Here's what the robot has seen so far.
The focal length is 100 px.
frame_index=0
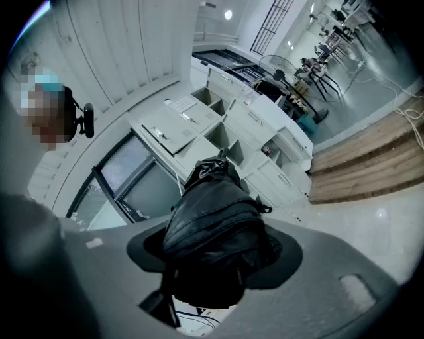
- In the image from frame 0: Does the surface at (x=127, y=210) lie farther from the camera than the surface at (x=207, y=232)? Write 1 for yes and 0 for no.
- 1
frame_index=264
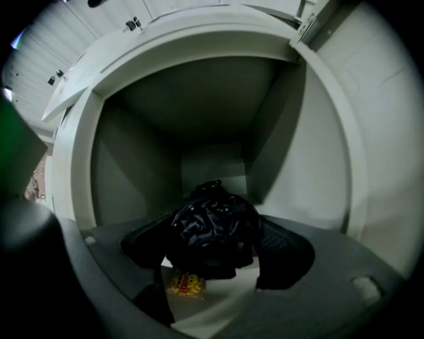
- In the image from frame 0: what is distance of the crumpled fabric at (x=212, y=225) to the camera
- 7.0 centimetres
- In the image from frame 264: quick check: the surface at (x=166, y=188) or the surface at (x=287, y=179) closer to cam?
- the surface at (x=287, y=179)
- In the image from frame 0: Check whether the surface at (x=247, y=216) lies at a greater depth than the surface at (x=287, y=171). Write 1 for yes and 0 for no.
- 0
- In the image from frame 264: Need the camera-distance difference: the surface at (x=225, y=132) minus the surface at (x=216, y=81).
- 19.4 centimetres
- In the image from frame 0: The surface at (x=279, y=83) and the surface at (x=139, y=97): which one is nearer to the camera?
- the surface at (x=139, y=97)
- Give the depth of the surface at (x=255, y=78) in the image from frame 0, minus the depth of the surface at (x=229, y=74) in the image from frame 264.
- 253.5 centimetres
